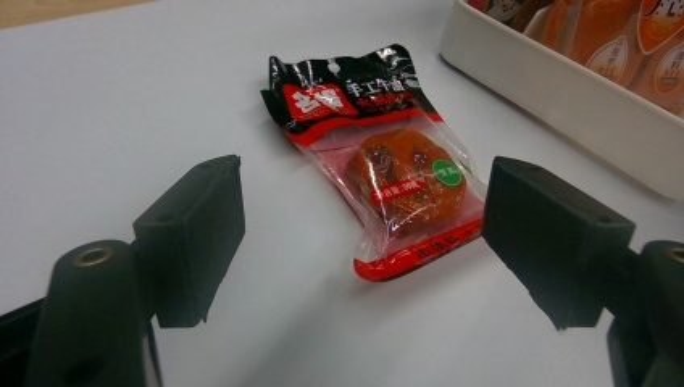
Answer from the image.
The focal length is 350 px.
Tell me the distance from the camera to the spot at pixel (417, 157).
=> 18.4 centimeters
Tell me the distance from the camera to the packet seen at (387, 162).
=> 17.7 centimeters
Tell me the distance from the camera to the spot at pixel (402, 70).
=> 24.5 centimeters
